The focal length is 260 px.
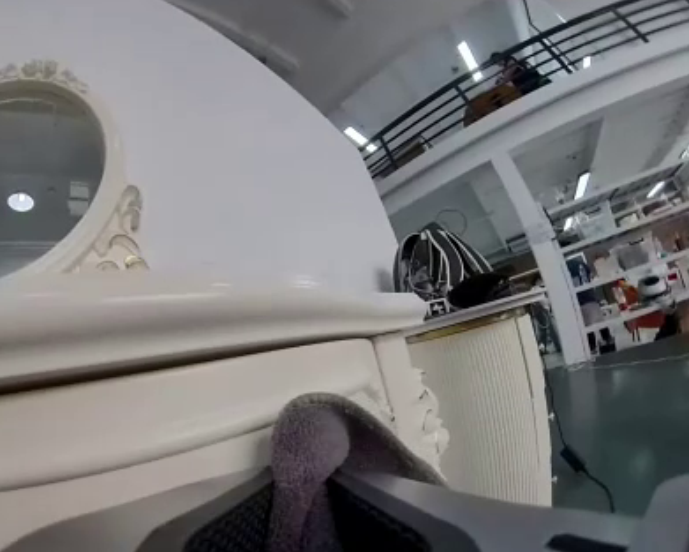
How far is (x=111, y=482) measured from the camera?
5.0 cm

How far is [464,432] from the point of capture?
628 millimetres

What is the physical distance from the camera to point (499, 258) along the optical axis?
451.2 centimetres

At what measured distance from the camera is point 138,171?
506mm

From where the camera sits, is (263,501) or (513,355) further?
(513,355)

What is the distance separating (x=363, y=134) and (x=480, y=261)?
13.889 ft

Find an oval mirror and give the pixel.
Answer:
[4,193]

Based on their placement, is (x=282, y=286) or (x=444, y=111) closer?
(x=282, y=286)

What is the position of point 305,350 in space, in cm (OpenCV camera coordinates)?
(-1.9, 3.7, 12.8)

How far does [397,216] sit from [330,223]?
2.84 m

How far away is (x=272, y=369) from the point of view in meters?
0.11

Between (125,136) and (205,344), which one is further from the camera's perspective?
(125,136)

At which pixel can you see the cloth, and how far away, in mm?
(311, 459), 80 mm

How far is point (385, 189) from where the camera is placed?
12.184ft

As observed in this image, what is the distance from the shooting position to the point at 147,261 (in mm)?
444

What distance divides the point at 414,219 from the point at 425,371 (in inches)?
135.60

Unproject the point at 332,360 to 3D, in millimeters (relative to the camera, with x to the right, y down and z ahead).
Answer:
(-6, 45, 139)

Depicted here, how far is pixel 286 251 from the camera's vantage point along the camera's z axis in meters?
0.80

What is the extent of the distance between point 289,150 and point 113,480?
1.22 meters
